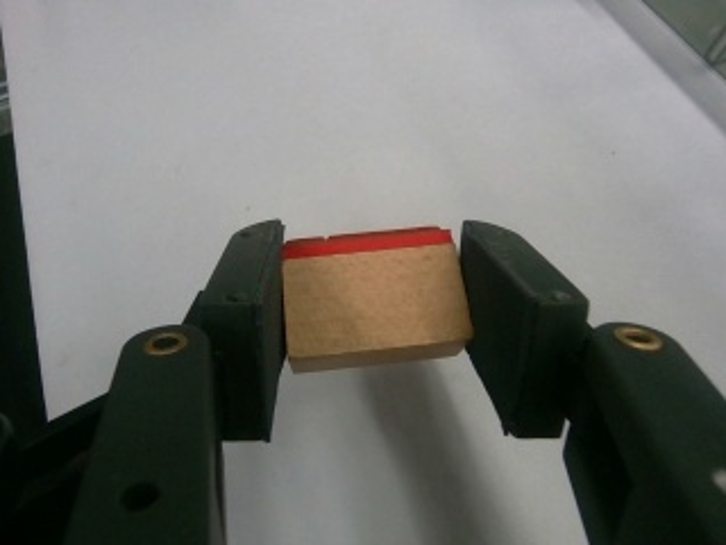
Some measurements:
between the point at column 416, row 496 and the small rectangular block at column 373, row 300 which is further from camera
the point at column 416, row 496

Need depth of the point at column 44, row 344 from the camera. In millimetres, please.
approx. 135 millimetres

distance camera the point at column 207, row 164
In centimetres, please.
approx. 15.9 centimetres

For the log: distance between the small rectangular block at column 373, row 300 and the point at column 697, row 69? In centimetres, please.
approx. 15.3 centimetres

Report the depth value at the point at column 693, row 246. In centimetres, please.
approx. 14.3 centimetres

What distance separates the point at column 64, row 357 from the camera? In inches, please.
approx. 5.2 inches

